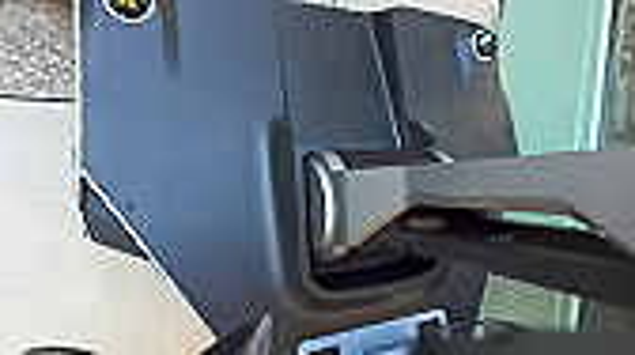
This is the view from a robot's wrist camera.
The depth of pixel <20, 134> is 574 millimeters.
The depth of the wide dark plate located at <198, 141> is 384 millimeters.
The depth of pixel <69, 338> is 593 millimeters.
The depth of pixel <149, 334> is 637 millimeters.
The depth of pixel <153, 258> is 352 millimeters.
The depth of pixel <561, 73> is 866 millimeters.
